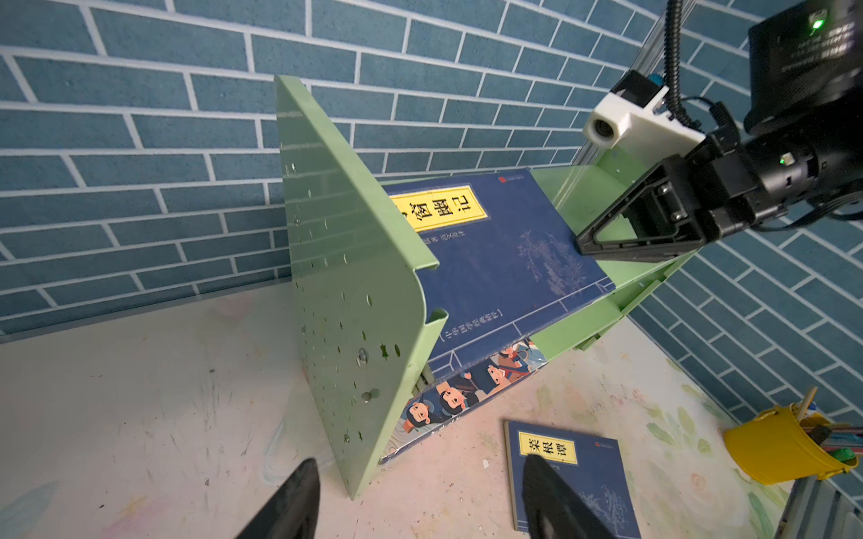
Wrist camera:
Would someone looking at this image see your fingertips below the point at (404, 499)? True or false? False
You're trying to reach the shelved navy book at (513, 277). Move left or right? Right
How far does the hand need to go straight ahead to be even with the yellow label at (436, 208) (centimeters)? 16.1 cm
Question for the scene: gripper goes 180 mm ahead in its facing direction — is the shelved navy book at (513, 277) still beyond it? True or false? False
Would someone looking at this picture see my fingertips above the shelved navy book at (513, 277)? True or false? False
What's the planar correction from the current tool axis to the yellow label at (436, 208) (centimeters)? 1.4 cm to the right / 4.1 cm up
